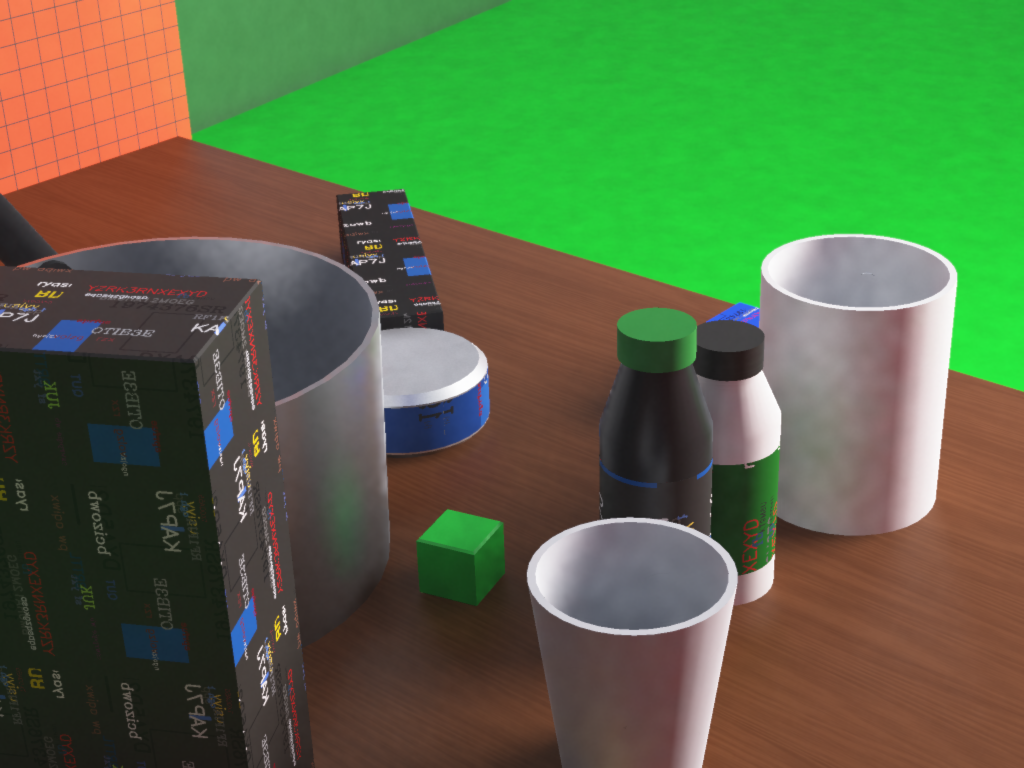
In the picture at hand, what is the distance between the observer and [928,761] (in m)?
0.61

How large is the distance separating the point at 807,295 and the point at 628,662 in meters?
0.28

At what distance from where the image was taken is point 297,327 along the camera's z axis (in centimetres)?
78.9

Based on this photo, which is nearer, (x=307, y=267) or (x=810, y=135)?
(x=307, y=267)

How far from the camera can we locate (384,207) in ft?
3.36

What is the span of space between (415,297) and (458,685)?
292mm

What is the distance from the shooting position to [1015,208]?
11.274 ft

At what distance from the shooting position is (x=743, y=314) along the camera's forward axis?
896mm

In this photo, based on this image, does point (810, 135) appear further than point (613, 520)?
Yes

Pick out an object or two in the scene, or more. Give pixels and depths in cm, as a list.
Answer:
- mug (857, 378): 71.6 cm
- cup (632, 672): 55.5 cm

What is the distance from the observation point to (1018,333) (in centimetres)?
291.6

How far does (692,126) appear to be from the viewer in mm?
3965

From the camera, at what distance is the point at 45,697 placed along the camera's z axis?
0.54m

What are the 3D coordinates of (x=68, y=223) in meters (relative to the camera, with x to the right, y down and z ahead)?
(-0.299, -0.108, 1.126)

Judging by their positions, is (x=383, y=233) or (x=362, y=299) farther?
(x=383, y=233)

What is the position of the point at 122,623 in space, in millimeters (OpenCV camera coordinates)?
(-120, 74, 516)

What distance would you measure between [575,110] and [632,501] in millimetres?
3533

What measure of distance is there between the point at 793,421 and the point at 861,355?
47mm
